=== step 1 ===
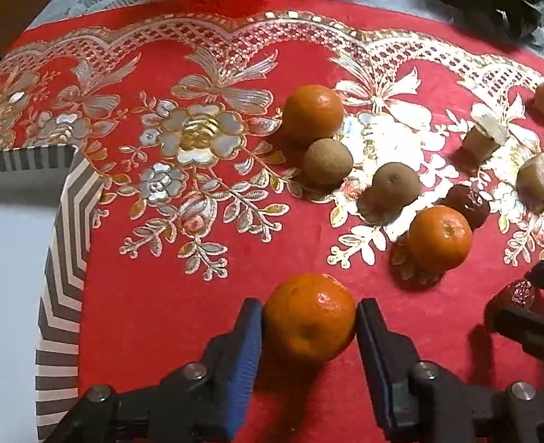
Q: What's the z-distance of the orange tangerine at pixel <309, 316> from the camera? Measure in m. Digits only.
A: 0.105
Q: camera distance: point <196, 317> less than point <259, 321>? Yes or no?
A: No
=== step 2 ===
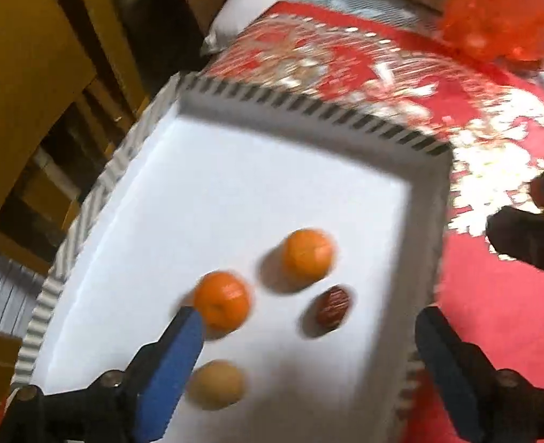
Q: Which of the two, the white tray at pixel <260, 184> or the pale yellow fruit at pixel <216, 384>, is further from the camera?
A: white tray
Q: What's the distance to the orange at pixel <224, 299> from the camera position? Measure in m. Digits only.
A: 0.170
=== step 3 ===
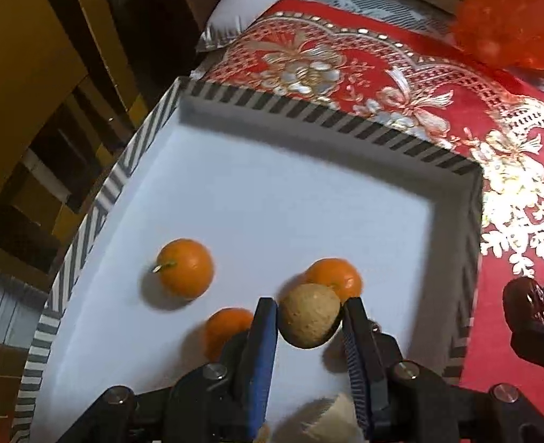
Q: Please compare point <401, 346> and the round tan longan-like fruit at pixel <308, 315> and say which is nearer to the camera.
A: round tan longan-like fruit at pixel <308, 315>
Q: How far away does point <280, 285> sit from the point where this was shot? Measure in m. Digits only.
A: 0.189
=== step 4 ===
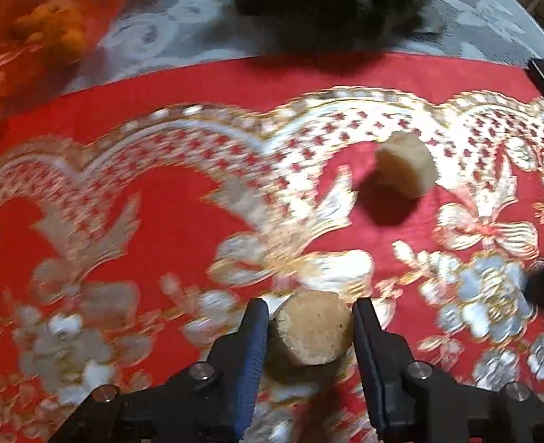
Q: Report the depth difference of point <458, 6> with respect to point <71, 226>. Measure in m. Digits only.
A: 0.084
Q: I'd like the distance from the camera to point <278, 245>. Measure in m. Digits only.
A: 0.146
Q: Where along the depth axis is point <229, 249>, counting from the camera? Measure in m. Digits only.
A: 0.146
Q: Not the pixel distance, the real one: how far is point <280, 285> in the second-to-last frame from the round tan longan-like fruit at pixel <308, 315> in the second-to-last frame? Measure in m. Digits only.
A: 0.082
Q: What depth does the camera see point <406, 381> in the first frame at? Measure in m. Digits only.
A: 0.071
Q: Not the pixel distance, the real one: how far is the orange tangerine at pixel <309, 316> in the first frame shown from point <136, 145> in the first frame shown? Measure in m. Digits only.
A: 0.145
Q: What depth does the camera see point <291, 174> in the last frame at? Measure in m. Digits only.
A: 0.159
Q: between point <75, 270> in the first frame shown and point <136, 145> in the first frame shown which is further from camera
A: point <136, 145> in the first frame shown
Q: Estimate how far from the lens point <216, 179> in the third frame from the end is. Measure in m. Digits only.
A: 0.235
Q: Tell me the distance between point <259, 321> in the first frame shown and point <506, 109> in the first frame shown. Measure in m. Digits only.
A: 0.248
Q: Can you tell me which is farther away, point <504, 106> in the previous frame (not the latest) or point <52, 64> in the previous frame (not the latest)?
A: point <52, 64> in the previous frame (not the latest)
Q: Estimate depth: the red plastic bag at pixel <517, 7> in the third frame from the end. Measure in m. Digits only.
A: 0.218
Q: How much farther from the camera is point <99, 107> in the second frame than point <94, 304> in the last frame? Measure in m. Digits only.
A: 0.419
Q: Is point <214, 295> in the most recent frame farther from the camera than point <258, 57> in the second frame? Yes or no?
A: No
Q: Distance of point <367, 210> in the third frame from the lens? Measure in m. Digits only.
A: 0.207
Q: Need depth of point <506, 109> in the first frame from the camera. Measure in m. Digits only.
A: 0.205
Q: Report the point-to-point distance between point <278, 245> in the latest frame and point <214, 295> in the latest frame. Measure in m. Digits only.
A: 0.036
